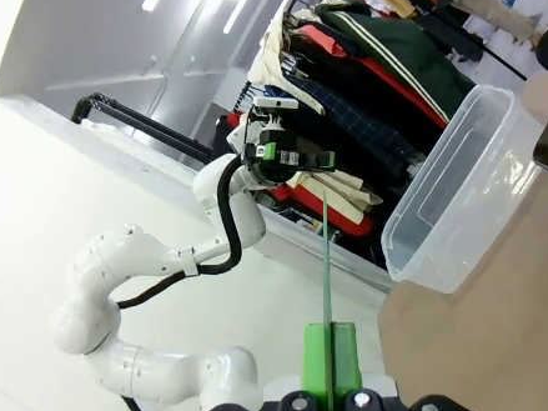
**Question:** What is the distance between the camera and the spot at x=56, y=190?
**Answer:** about 1.96 m

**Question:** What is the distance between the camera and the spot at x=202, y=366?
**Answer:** about 0.84 m

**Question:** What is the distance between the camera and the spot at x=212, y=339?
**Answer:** about 2.03 m

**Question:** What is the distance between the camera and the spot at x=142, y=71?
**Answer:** about 3.66 m

